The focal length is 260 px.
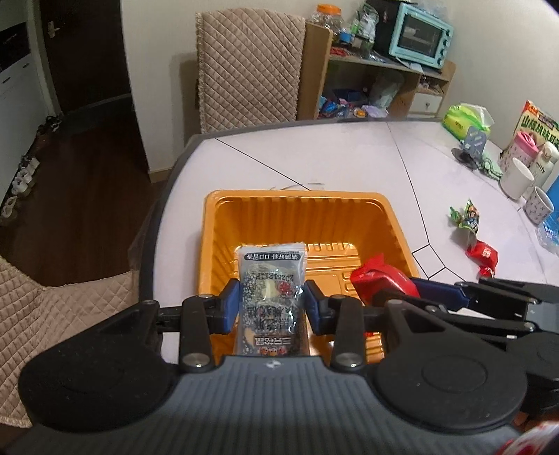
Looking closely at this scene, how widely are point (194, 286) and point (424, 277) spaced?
30.2cm

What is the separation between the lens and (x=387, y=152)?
0.500 metres

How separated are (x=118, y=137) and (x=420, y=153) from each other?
6.676 ft

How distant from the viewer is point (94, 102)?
2043 mm

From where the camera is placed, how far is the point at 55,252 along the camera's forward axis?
105.1cm

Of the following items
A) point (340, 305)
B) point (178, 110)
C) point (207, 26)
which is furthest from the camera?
point (178, 110)

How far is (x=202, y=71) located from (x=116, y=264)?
0.943 meters

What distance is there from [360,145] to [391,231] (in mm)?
290

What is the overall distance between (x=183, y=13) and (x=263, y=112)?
0.611 m

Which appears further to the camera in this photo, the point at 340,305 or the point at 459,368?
the point at 340,305

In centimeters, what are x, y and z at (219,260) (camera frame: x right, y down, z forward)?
(-5.2, 3.8, 24.7)

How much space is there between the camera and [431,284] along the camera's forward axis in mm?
164

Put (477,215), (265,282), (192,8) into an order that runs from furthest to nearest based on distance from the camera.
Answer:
1. (192,8)
2. (477,215)
3. (265,282)

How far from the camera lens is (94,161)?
1532 mm

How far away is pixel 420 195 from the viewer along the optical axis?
0.422m

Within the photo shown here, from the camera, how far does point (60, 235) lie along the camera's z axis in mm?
1121

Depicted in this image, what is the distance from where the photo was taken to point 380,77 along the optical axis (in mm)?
1221

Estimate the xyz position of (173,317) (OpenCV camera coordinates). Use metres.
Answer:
(-0.039, 0.038, 0.093)

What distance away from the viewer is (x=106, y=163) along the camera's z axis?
1.528 meters

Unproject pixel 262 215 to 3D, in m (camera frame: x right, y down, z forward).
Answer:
(-0.011, -0.006, 0.297)

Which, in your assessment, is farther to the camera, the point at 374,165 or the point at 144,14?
the point at 144,14

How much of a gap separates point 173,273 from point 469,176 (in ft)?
2.162

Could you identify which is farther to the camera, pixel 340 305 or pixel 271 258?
pixel 271 258
